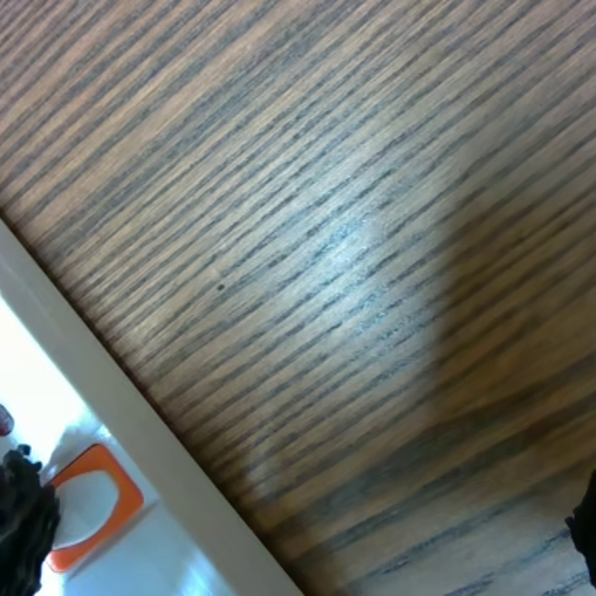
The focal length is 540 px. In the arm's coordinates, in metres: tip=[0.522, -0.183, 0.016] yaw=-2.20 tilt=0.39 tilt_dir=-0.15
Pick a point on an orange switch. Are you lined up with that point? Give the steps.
Orange switch: at (83, 495)
Going straight down, the gripper lands at: (344, 447)
Offset right in the image ≈ -0.049 m
Offset up in the image ≈ -0.006 m
Image right, in the arm's axes = (cos(yaw), sin(yaw)) = (cos(-2.20), sin(-2.20)) = (-0.589, -0.808)
Image up, in the arm's axes = (-sin(yaw), cos(yaw)) = (0.808, -0.589)
Move = offset right · image right + offset up · image up = -0.049 · (-0.589, -0.808) + (-0.006) · (0.808, -0.589) = (0.024, 0.043) m
New position = tip + move = (0.522, -0.183) + (0.024, 0.043) = (0.546, -0.140) m
Distance to move = √(0.024² + 0.043²) = 0.049 m
Lined up (within 0.02 m)? 0.049 ≥ 0.02, so no
